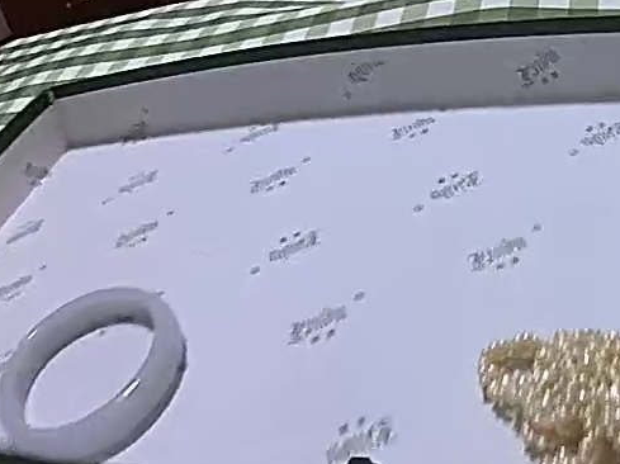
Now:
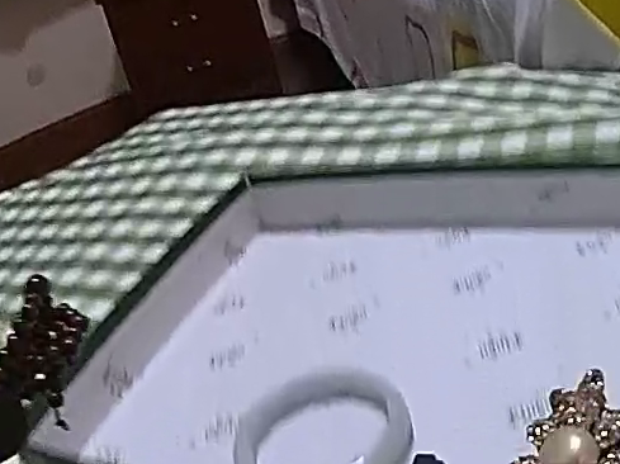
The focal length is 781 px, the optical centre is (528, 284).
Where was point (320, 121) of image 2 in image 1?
[147, 29]
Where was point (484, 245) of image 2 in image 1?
[292, 138]
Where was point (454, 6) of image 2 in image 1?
out of view
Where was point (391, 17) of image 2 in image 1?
out of view
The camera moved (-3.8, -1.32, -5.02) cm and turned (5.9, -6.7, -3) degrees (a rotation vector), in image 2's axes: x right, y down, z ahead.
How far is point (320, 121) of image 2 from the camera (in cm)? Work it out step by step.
Match in image 1: (147, 29)
Lens distortion: too large to triangulate
Depth by eye ≈ 55.1 cm
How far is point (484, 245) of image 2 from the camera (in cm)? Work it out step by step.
Match in image 1: (292, 138)
Lens distortion: too large to triangulate
Depth by eye ≈ 37.7 cm
